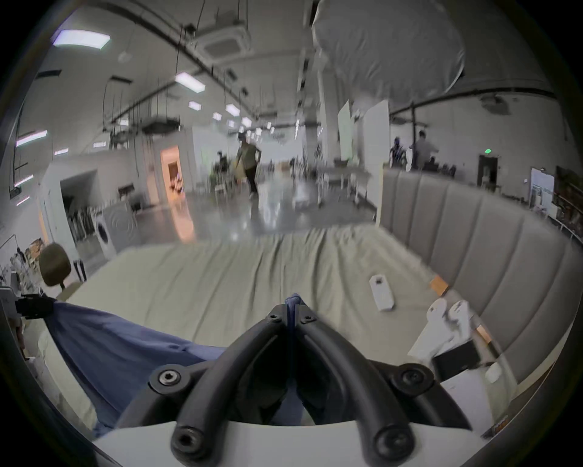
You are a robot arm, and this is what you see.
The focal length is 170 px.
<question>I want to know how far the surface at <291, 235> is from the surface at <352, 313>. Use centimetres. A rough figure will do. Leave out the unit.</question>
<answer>60</answer>
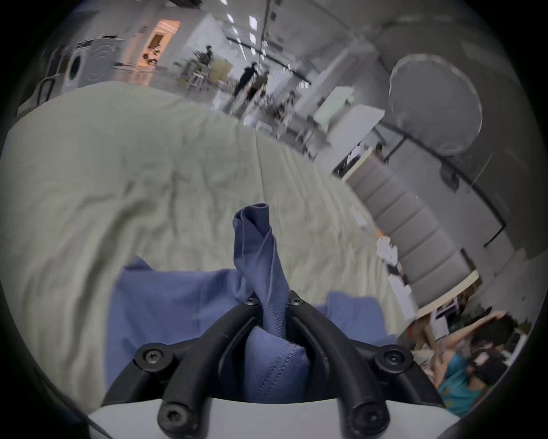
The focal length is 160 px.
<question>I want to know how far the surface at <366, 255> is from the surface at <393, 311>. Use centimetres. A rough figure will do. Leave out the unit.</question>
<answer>24</answer>
